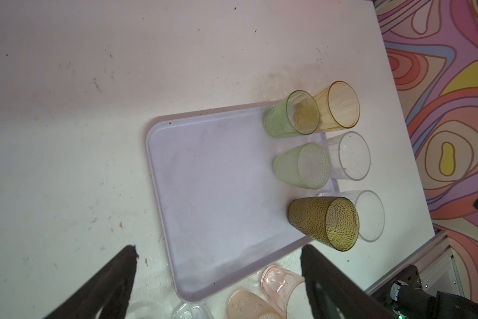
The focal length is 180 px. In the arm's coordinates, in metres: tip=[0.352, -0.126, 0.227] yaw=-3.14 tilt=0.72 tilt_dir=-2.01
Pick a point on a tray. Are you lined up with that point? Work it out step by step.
Tray: at (223, 199)
Where the gripper would land if lowered straight down: (169, 210)
Gap right in the image ≈ 0.092 m
Gap up in the image ≈ 0.014 m
Image right, in the arm's axes = (cos(yaw), sin(yaw)) = (cos(-3.14), sin(-3.14)) = (-1.000, -0.002)
Image up, in the arm's axes = (-sin(yaw), cos(yaw)) = (0.002, -1.000)
Move = gap right × image right + gap up × image up = 0.092 × (-1.000, -0.002) + 0.014 × (0.002, -1.000) = (-0.092, -0.014) m
Target = tip + move = (0.352, -0.126) + (-0.092, -0.014) = (0.260, -0.140) m
Length of the move = √((-0.092)² + (-0.014)²) = 0.093 m
Lined up (within 0.02 m)? 0.093 ≥ 0.02, so no
